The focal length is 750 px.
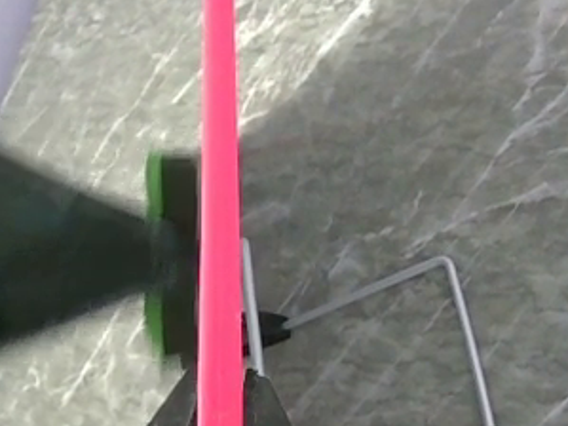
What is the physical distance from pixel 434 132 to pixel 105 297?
0.226m

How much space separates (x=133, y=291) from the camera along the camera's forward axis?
0.236m

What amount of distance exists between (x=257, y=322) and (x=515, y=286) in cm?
15.8

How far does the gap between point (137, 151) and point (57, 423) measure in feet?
0.723

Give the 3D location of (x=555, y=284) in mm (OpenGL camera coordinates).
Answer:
(119, -32, -331)

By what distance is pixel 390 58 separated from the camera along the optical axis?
44.0cm

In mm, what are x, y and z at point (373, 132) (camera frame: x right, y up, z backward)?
(50, 45, -430)

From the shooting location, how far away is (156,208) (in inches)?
9.48

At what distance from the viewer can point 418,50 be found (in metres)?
0.427

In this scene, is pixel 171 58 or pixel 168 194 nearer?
pixel 168 194

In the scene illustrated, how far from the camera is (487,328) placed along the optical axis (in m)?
0.346

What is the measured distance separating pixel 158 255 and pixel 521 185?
0.195 metres

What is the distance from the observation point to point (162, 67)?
60.1 centimetres

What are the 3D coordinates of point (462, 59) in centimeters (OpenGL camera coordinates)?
(9.3, 7.9, -40.4)

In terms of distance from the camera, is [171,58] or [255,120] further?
[171,58]

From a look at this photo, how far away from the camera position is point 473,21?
40.7 cm

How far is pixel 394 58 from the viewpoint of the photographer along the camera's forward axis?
17.22 inches

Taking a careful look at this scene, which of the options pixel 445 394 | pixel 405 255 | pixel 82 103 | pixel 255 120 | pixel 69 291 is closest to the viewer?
pixel 69 291

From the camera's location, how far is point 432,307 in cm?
36.8

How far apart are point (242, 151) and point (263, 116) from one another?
26 millimetres

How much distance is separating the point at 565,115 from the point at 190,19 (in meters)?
0.330

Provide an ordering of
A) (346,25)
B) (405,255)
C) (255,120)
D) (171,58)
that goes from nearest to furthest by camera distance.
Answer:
(405,255) → (346,25) → (255,120) → (171,58)
